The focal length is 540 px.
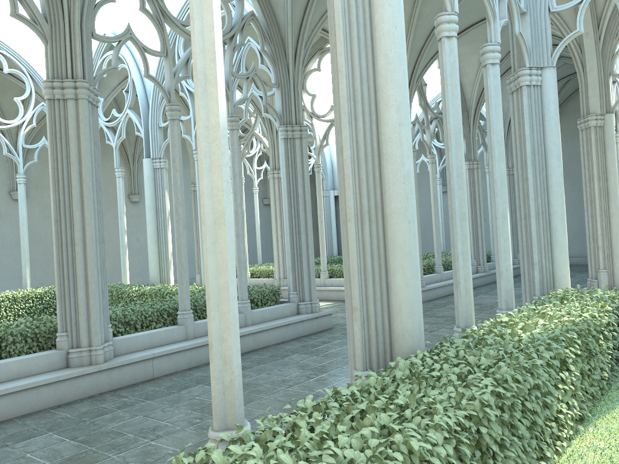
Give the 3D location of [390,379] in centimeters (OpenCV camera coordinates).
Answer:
(50, 92, 335)

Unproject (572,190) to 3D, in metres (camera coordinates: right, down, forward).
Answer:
(11.48, -1.84, 23.43)

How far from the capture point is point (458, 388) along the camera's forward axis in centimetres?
310

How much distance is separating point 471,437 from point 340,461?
2.86ft

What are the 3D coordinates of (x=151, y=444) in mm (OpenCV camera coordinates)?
(-1465, 1970, 4970)

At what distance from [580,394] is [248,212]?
77.0 ft

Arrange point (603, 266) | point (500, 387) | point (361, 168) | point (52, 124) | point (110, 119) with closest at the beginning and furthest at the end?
1. point (500, 387)
2. point (361, 168)
3. point (52, 124)
4. point (603, 266)
5. point (110, 119)

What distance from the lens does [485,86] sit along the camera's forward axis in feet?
21.8

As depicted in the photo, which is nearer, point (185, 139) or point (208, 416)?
point (208, 416)

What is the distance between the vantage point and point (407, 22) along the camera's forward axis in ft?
43.0

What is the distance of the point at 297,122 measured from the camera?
1065 cm

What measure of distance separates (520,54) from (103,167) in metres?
17.5

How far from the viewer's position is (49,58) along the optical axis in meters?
7.01

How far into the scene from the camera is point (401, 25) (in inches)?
161

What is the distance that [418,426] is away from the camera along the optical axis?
9.01ft

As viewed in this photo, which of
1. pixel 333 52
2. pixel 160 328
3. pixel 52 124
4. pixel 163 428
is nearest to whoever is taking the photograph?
pixel 333 52

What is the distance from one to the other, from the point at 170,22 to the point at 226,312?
7.04 metres

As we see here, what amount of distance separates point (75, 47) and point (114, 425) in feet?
15.8

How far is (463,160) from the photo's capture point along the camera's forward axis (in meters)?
5.56

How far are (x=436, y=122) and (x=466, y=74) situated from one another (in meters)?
2.39

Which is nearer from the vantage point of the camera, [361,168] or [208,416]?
[361,168]

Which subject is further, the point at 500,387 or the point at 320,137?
the point at 320,137

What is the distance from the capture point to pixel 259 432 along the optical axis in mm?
2524
